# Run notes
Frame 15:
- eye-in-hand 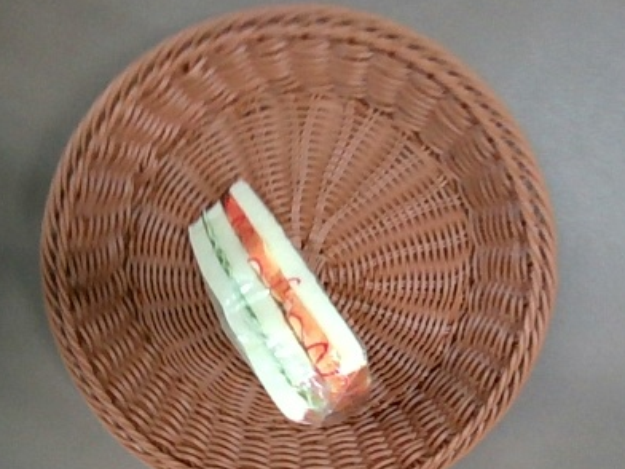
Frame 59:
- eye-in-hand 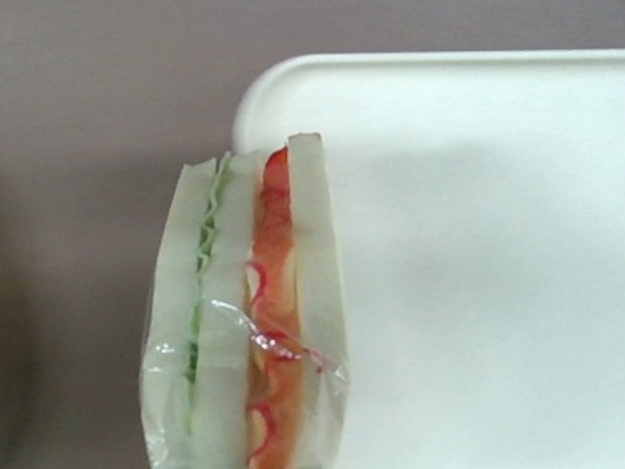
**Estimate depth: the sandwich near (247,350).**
121 millimeters

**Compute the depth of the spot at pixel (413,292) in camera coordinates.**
281 millimeters

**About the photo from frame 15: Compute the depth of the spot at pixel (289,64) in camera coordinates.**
357 millimeters

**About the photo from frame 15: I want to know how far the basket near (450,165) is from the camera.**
376 millimeters

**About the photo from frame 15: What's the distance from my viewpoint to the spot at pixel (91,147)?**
340 millimeters

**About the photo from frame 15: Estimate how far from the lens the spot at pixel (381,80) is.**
354 millimeters

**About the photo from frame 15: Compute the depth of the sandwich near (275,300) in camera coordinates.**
317 millimeters

